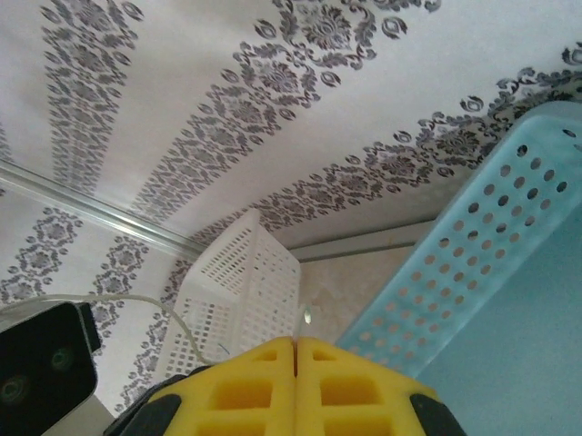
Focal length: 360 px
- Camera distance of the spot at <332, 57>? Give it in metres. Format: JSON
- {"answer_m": 0.24}
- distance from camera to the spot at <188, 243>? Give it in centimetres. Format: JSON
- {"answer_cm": 77}
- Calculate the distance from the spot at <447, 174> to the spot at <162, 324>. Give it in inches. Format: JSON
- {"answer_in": 26}
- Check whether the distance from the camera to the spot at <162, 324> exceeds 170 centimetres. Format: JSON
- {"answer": false}
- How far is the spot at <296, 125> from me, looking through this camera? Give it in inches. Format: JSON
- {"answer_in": 12}
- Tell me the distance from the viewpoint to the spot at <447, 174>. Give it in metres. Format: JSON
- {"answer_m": 0.31}
